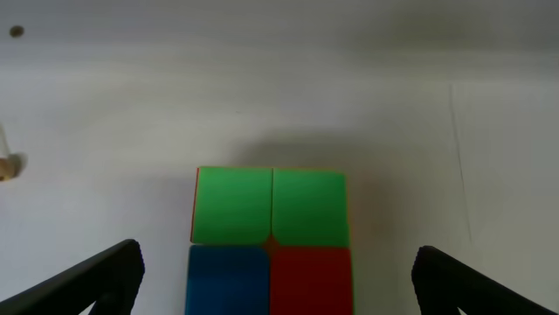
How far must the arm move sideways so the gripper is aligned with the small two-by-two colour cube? 3 mm to the left
